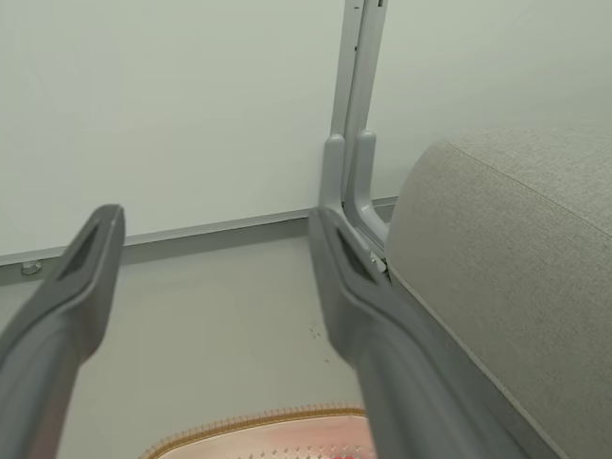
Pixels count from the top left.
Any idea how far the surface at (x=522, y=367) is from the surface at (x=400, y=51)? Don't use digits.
fifty-five centimetres
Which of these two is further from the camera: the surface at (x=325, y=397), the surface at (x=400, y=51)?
the surface at (x=400, y=51)
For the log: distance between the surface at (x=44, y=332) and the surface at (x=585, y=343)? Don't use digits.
fifty-three centimetres
